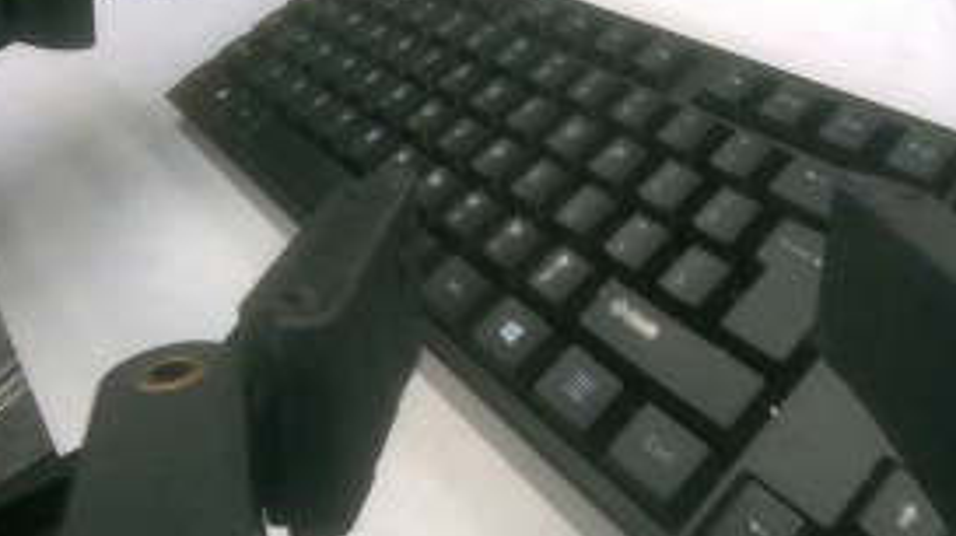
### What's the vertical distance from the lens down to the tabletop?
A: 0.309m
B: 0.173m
B

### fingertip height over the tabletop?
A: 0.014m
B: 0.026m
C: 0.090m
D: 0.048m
C

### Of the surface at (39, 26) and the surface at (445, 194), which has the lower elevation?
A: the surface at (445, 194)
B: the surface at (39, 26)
A

